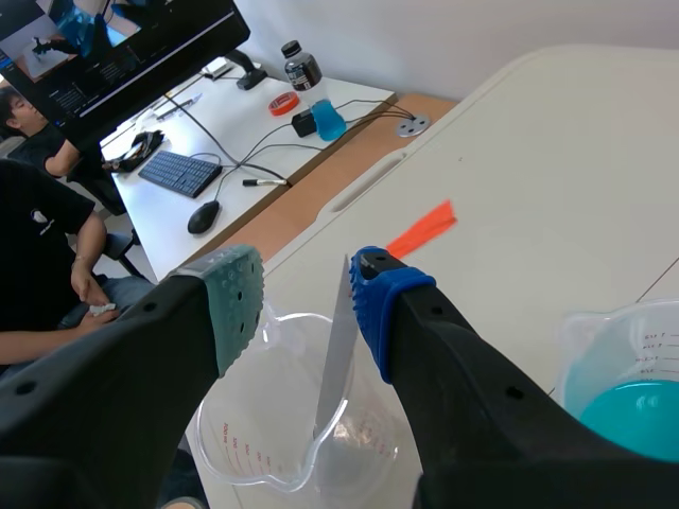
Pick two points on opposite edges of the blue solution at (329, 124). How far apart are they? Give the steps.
True size ~ 9.2 cm
Opposite edges: (314, 104), (339, 137)
Size in pixels = sqrt((339 - 314)**2 + (137 - 104)**2) = 41 px
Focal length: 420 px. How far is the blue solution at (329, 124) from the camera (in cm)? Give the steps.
Distance = focal length * true size / size in pixels = 420 * 9.2 / 41 = 94.2 cm
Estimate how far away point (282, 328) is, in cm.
24.7
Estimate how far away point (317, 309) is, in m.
0.360
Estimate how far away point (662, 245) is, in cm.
27.6
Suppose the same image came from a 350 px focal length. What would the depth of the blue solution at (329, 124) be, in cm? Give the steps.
Distance = focal length * true size / size in pixels = 350 * 9.2 / 41 = 78.5 cm
